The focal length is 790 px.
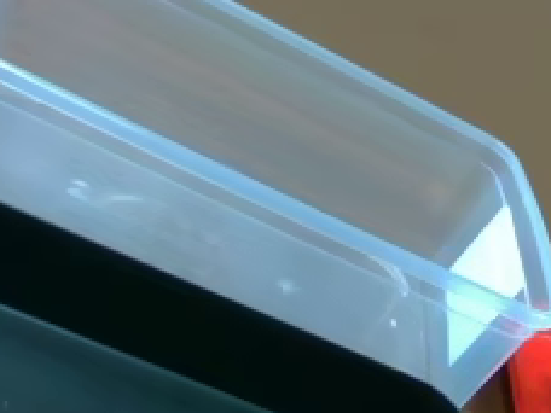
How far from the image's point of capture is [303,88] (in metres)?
0.458

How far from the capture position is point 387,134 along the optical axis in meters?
0.463

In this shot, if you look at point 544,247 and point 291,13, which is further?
point 291,13

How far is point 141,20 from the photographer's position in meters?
0.453

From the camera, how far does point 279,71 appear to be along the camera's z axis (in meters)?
0.455

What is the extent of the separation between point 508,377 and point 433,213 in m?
0.110

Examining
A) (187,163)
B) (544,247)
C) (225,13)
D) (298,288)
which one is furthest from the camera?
(225,13)

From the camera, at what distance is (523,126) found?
0.597m

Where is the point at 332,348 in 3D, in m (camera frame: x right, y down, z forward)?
(0.025, 0.061, 0.334)

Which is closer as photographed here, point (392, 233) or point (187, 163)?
point (187, 163)

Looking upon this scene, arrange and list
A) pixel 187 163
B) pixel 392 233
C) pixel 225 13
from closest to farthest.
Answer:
pixel 187 163
pixel 225 13
pixel 392 233

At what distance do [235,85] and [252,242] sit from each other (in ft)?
0.561

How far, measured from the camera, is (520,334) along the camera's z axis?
31.6cm

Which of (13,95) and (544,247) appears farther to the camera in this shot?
(544,247)

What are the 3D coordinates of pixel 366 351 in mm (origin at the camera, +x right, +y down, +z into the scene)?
(40, 63, 337)

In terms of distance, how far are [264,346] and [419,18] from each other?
0.326 meters

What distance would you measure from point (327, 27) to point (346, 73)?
0.474ft

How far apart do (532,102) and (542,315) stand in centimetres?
31.6

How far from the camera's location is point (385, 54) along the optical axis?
58.7 centimetres

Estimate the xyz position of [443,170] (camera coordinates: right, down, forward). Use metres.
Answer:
(0.103, -0.022, 0.468)

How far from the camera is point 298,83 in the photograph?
457mm

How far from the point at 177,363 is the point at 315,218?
0.092 m

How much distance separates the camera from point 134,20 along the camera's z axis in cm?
45.3
